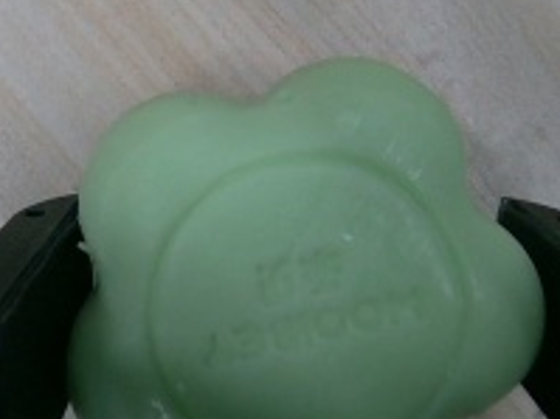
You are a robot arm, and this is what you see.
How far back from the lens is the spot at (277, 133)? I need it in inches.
Maybe 2.7 inches.

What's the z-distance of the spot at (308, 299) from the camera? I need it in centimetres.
Close to 6.7 centimetres.

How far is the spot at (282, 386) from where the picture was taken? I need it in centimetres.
Looks like 6.7 centimetres.

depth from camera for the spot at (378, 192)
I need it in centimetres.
Maybe 6.8 centimetres.

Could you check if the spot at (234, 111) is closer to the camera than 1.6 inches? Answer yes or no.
No.

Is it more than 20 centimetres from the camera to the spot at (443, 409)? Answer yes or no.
No.

